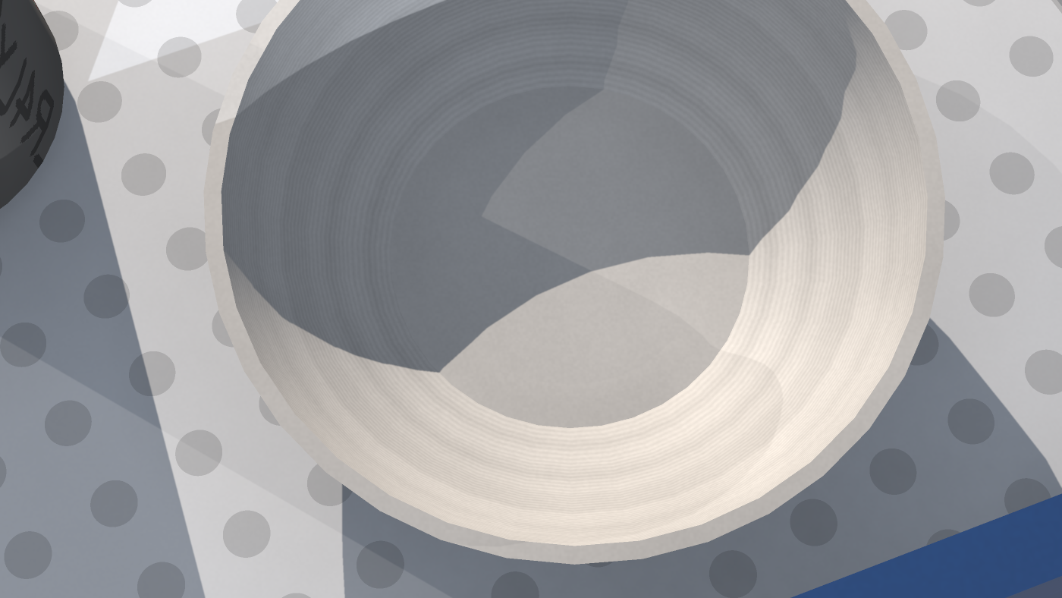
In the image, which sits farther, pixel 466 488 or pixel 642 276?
pixel 642 276

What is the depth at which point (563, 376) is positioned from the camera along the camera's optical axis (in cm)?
34.5

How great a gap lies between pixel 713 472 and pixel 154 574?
103 millimetres

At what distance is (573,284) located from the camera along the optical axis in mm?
350

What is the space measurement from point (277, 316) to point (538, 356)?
0.05 m

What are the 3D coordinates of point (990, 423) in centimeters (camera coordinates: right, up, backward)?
(8.5, -2.3, -34.7)

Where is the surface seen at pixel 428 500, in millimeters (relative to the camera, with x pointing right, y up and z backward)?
(-17, -34, -313)

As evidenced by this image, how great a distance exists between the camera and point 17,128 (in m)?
0.34

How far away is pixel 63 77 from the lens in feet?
1.18

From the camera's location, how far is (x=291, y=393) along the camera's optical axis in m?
0.32

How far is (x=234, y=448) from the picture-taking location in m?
0.34

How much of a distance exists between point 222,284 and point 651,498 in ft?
0.27

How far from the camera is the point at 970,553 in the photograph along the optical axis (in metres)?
0.17

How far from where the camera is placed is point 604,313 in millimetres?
349

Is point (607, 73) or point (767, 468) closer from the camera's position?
point (767, 468)

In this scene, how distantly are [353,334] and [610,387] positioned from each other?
0.158ft
